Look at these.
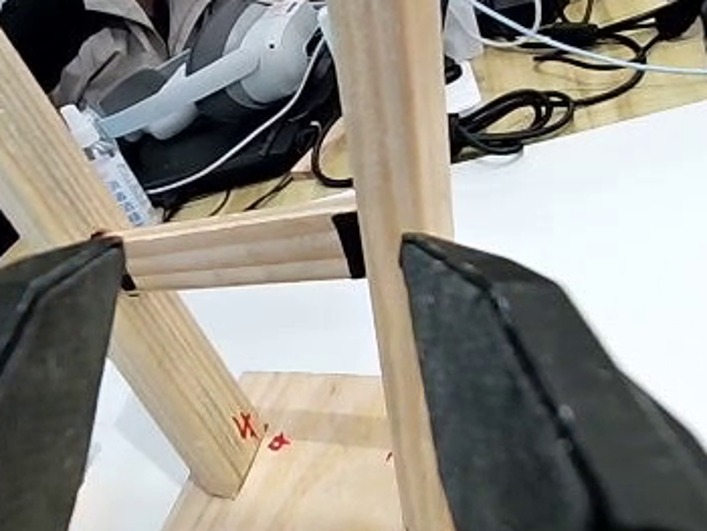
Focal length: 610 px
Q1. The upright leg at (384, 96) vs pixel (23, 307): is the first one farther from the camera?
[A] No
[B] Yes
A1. B

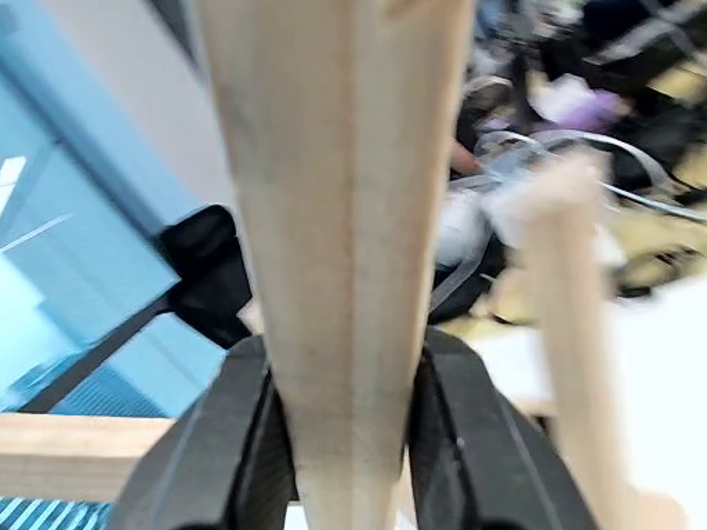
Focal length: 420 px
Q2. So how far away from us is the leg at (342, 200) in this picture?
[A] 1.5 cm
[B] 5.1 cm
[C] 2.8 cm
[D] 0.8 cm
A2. B

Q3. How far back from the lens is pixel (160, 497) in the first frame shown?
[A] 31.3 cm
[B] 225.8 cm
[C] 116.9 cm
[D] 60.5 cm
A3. A

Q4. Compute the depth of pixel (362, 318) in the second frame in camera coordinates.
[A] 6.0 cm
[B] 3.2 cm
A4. A

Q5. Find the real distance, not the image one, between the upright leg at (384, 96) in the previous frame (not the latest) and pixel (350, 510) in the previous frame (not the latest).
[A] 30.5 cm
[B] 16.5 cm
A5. B

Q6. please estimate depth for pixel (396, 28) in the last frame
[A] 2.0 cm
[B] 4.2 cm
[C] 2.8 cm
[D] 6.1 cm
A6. B

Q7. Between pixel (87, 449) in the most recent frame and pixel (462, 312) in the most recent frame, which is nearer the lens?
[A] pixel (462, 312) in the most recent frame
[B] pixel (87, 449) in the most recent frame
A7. B

